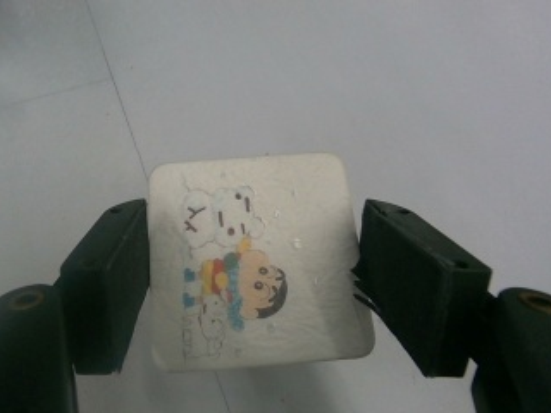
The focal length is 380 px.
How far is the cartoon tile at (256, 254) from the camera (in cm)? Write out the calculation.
Physical span ≈ 4.7 cm
Edge pixels: (249, 159), (265, 364)
Span in pixels = √((265 − 249)² + (364 − 159)²) = 206 px
Distance = focal length × physical span ÷ span in pixels = 380 × 4.7 ÷ 206 = 8.7 cm
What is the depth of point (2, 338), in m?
0.056
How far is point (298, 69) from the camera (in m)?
0.199
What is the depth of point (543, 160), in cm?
17.5
